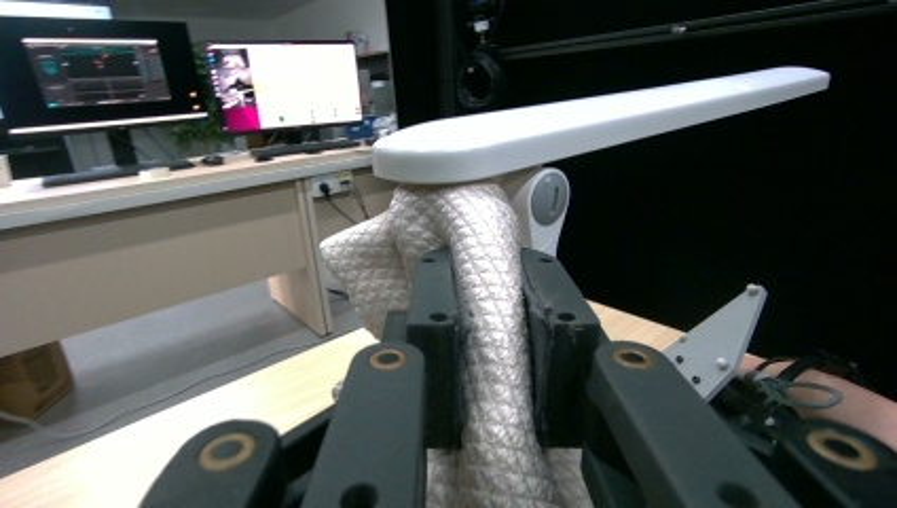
Would you need to subtract from the monitor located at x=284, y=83's x-coordinate to reach the centre's x?
=> no
Which way, left or right, should you tell someone standing in front of the camera and facing it to turn so the monitor is straight ahead?
=> right
